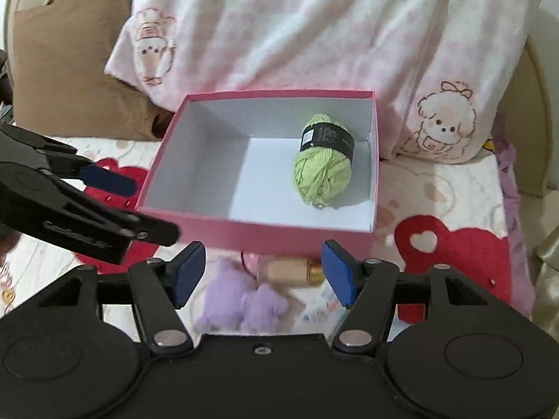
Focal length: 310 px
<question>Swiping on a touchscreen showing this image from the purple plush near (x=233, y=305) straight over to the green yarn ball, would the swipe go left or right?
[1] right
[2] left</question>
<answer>1</answer>
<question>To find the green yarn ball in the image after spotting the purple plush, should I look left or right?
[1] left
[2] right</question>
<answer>2</answer>
